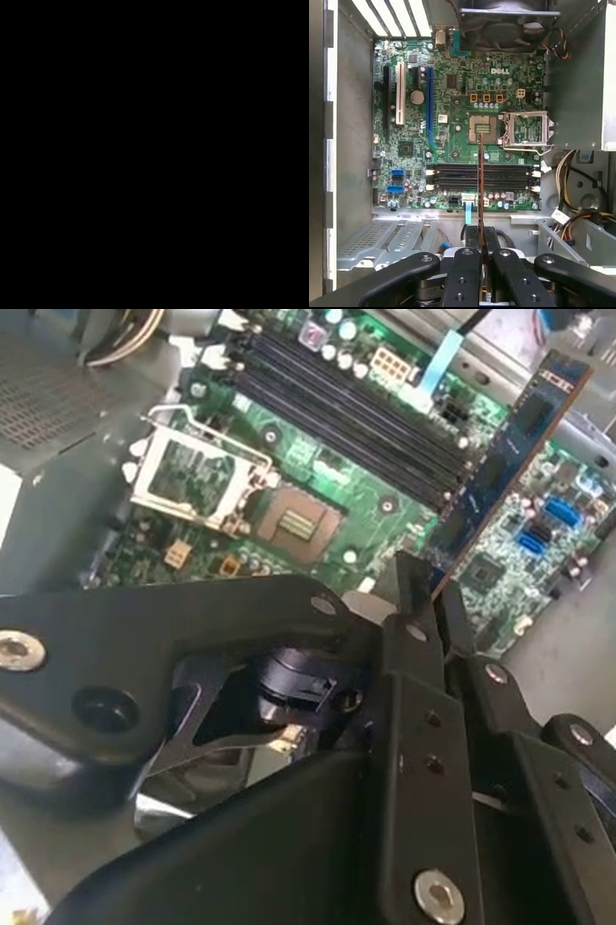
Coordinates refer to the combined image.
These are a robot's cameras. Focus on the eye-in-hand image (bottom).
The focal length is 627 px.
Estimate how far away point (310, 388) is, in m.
0.32
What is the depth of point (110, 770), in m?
0.07
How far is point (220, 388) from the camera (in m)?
0.33
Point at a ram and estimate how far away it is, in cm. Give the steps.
Pixel: (511, 456)
Opposite edges: (439, 564), (572, 358)
Apparent size = √((572 - 439)² + (564 - 358)²) = 245 px
Physical size ≈ 5.4 cm
Distance from the camera = focal length · physical size / apparent size = 627 · 5.4 / 245 = 13.8 cm
